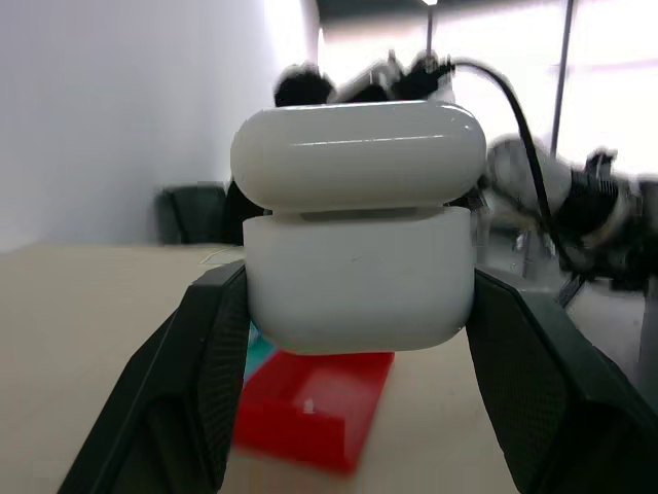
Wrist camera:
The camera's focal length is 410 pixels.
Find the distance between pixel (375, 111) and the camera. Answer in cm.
It's about 8.0 centimeters away.
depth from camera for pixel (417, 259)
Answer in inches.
Estimated at 3.3 inches.
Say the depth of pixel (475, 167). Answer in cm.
8.0 centimeters, roughly.
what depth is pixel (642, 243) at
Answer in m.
About 0.334 meters from the camera.
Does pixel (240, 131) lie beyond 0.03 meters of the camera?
yep
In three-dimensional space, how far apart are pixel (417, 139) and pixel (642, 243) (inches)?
Around 14.0 inches, point to point.
